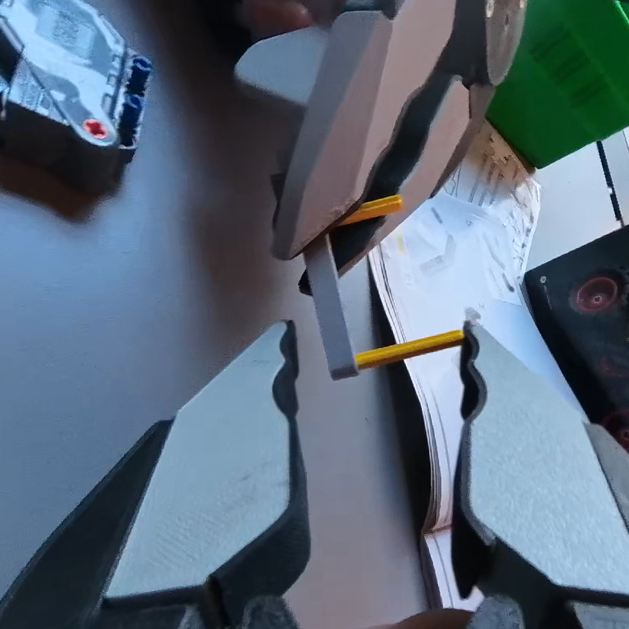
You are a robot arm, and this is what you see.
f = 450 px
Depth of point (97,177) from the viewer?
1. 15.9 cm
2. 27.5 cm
1
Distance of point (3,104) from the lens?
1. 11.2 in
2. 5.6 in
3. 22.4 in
2
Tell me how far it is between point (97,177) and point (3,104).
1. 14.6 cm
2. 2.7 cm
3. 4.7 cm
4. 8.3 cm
2
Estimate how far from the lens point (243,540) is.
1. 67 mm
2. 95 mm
1
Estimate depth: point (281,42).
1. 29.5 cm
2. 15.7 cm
2
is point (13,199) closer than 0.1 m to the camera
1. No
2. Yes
1
